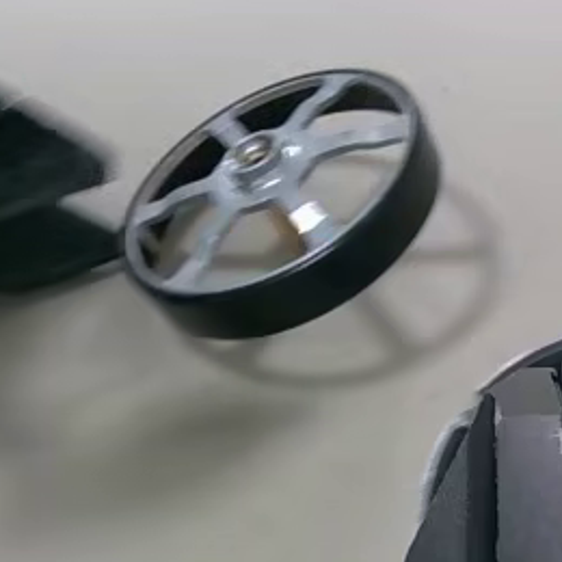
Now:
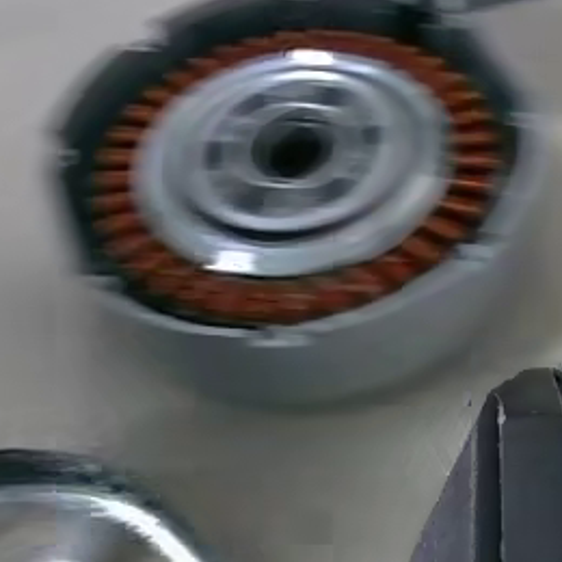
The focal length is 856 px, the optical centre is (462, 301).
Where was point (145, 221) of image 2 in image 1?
out of view
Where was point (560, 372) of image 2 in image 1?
on the gripper
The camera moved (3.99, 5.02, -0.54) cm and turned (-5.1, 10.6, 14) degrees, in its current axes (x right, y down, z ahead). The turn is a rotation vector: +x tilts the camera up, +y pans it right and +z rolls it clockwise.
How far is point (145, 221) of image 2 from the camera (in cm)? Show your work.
In image 1: out of view, so can't triangulate
Depth by eye ≈ 15.1 cm
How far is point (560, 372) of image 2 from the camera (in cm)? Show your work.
In image 1: it moves with the camera, so can't triangulate
Depth by eye ≈ 9.2 cm
